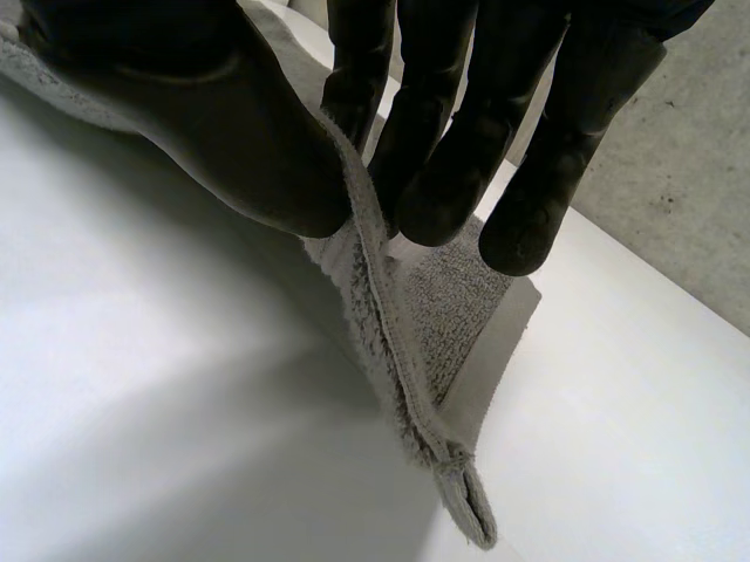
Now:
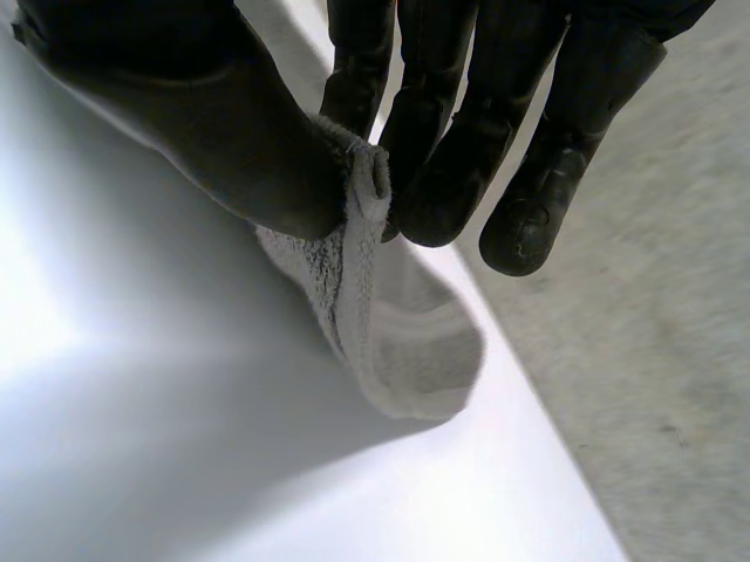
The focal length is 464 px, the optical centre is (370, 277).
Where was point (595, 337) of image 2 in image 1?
[748, 232]
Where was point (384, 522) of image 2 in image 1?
[669, 448]
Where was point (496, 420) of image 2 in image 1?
[690, 338]
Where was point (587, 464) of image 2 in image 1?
out of view
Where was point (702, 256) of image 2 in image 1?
out of view
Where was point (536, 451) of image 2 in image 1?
[737, 354]
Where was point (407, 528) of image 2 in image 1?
[687, 448]
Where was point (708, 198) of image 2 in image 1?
out of view
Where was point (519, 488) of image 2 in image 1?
[746, 390]
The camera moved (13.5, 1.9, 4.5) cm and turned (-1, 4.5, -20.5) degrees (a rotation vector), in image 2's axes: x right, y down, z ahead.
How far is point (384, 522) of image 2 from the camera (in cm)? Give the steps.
Same point in image 1: (669, 448)
Lens distortion: small
Corrected for the turn = (669, 448) rotated by (1, -4.5, 20.5) degrees = (546, 515)
Shift in x = 546 - 384 = 162 px
Pixels from centre = 546 - 370 = 176 px
Depth = (focal length * move right - pixels from centre * move ahead) / shift = (464 * 13.5 - 176 * 4.5) / 162 = (6264 - 792) / 162 = 5472 / 162 = 33.8 cm
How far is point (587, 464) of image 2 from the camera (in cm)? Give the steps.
Same point in image 1: out of view, so can't triangulate
Depth ≈ 52.1 cm
